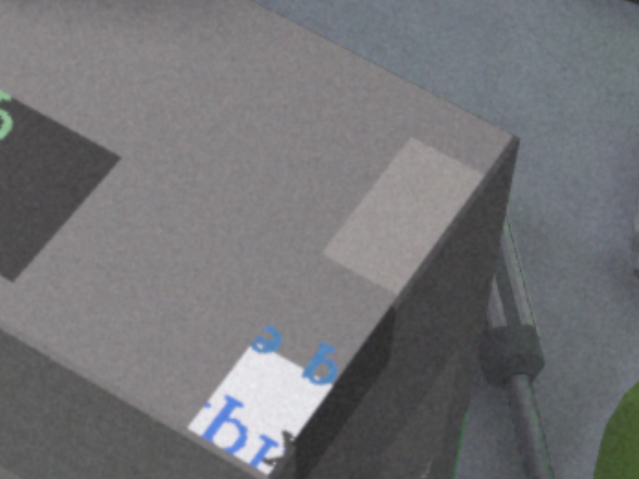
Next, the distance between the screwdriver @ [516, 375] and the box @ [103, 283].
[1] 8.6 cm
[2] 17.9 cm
2
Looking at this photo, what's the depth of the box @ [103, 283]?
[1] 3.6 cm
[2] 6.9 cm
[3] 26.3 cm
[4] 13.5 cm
3
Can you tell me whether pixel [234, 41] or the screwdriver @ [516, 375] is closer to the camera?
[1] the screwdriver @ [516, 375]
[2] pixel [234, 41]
2
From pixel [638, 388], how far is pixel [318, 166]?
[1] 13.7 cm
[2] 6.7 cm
1
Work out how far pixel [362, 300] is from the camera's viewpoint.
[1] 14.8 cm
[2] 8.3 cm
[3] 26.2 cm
3
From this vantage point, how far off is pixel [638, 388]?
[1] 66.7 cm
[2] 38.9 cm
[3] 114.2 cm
2
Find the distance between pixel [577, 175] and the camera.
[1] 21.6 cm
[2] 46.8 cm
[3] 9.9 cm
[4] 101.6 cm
2
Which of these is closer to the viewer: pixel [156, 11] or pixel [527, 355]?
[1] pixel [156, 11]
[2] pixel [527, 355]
1
